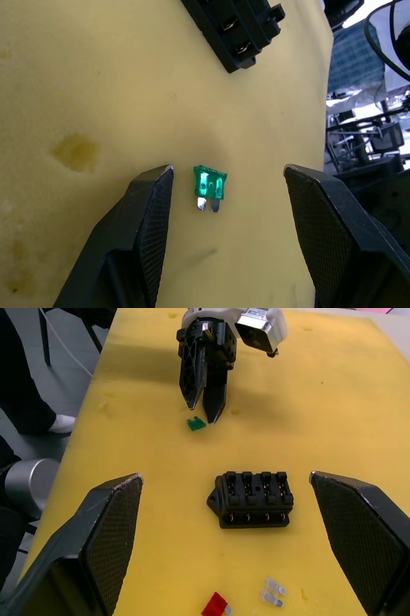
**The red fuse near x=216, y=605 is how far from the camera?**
185 millimeters

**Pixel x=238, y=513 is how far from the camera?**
220 millimeters

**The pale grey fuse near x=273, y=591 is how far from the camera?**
198 millimeters

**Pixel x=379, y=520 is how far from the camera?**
65 millimeters

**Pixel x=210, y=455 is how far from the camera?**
270 millimeters

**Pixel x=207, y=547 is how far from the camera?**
212 millimeters

